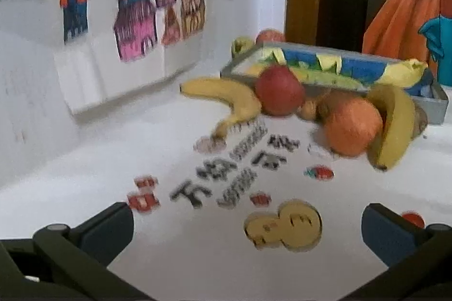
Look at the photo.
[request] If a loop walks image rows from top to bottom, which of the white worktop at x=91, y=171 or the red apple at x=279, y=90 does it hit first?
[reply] the red apple
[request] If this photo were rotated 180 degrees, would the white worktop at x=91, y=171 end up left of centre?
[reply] no
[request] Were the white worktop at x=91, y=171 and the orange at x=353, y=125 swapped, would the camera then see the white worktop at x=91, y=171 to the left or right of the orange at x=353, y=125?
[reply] right
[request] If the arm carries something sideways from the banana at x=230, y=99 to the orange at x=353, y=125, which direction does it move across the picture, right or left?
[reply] right
